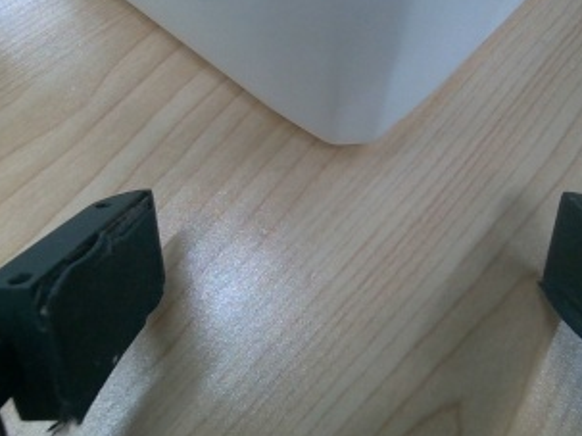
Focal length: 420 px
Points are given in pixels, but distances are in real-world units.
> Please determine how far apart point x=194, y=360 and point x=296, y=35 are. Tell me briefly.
The straight-line distance between point x=194, y=360 and point x=296, y=35 is 73 mm.
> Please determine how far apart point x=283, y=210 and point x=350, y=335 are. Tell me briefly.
The straight-line distance between point x=283, y=210 and point x=350, y=335 is 36 mm.
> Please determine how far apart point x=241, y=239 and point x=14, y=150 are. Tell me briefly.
The straight-line distance between point x=241, y=239 and point x=14, y=150 is 70 mm.
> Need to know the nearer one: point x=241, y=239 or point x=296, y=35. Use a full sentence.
Comparing point x=241, y=239 with point x=296, y=35, the nearer to the camera is point x=296, y=35.
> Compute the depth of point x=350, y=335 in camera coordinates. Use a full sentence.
In this image, the depth of point x=350, y=335 is roughly 96 mm.
